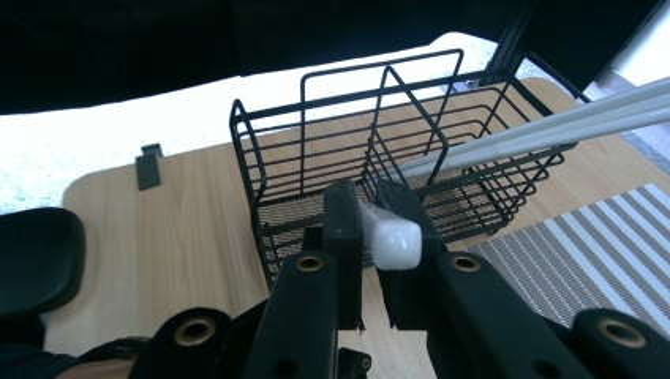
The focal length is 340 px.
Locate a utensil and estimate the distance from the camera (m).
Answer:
(392,240), 0.073 m

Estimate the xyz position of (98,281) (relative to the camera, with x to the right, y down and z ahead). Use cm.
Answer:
(-18.7, 7.4, 27.0)

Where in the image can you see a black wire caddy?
[316,149]

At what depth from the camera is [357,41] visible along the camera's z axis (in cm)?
119.3

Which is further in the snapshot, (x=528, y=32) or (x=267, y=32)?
(x=528, y=32)

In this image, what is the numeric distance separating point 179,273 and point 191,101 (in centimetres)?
120.2

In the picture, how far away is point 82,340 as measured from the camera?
0.24 metres

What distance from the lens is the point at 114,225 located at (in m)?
0.30

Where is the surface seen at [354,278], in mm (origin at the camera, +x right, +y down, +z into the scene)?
(5, 21, 79)

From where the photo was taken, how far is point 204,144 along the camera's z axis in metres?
1.19

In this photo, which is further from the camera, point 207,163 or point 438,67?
point 438,67

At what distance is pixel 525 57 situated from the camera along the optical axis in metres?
1.25

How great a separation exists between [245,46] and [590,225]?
1.00 m

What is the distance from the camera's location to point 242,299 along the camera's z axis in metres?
0.27

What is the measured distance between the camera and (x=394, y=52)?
51.36 inches

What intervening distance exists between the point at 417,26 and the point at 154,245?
124.0cm

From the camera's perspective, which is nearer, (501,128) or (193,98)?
(501,128)

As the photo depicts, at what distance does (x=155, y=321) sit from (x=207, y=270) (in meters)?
0.05

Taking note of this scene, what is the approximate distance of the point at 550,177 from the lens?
1.189 feet
